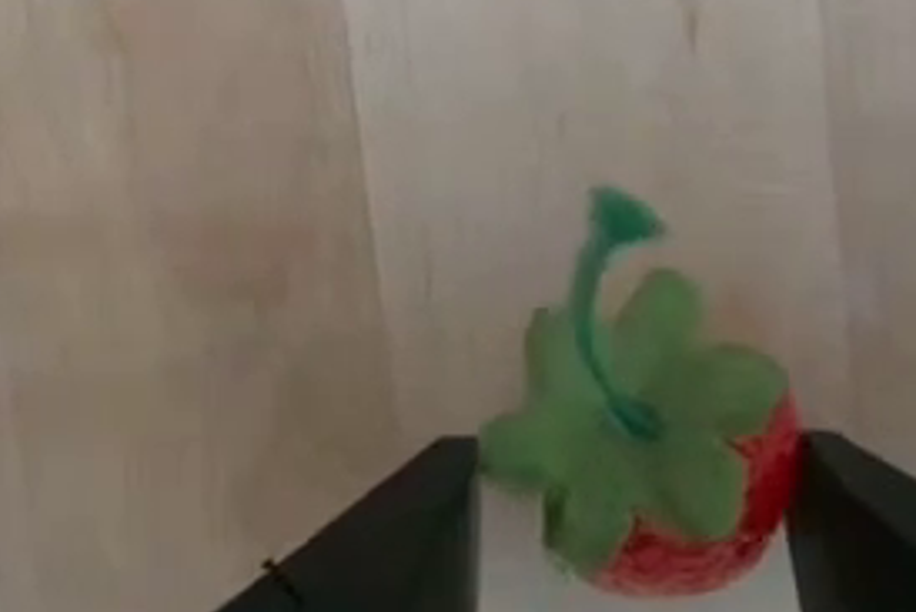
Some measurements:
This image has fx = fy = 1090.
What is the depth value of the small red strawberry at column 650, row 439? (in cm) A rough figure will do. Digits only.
10
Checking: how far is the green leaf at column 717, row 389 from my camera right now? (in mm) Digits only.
105
